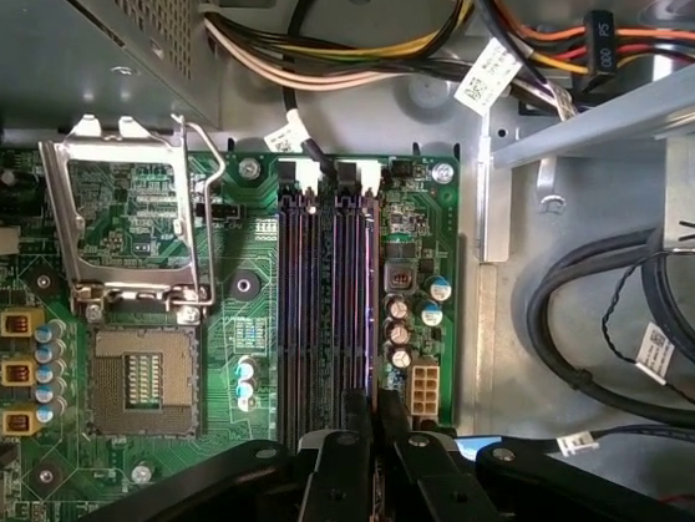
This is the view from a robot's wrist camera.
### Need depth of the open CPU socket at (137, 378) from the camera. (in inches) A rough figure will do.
7

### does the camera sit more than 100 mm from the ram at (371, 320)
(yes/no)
yes

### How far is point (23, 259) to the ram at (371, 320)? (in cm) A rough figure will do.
13

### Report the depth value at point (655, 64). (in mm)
184

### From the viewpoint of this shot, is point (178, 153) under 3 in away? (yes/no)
no

